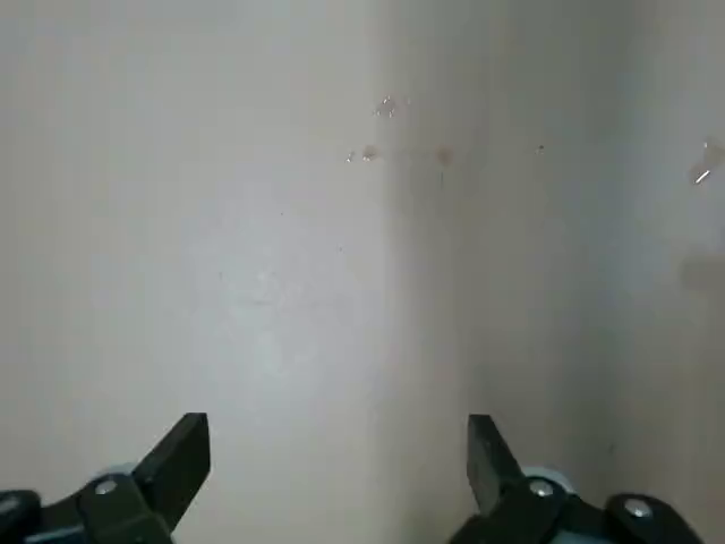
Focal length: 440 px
Query: What is the direct line distance between point (282,223) and point (588,223) in m? Leave out the unit.
Result: 0.354
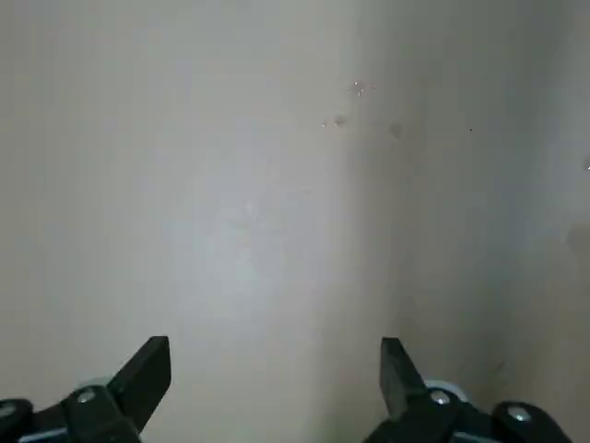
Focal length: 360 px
Query: What is the direct line distance between point (123,133) and point (186,344) in m? Leave out the unit.
Result: 0.361
